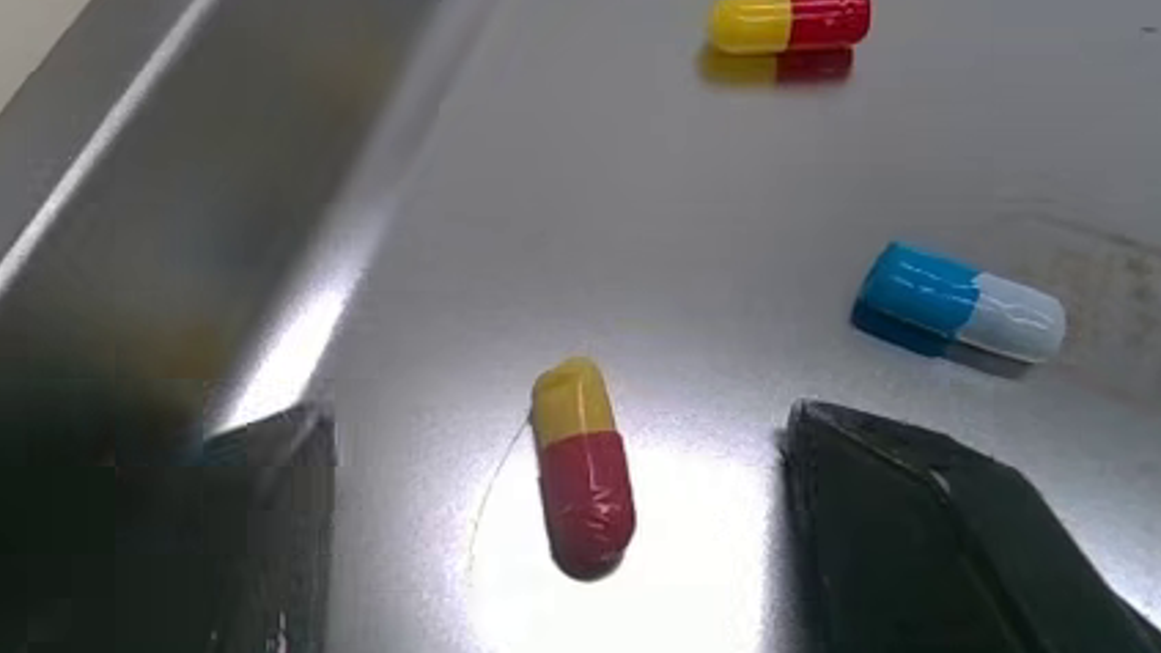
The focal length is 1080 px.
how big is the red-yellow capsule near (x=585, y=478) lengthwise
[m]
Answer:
0.020 meters
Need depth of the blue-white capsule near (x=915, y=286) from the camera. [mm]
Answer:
104 millimeters
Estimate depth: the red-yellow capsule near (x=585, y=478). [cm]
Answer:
9.7 centimeters
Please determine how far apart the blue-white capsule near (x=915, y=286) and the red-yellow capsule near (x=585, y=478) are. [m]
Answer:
0.038 meters
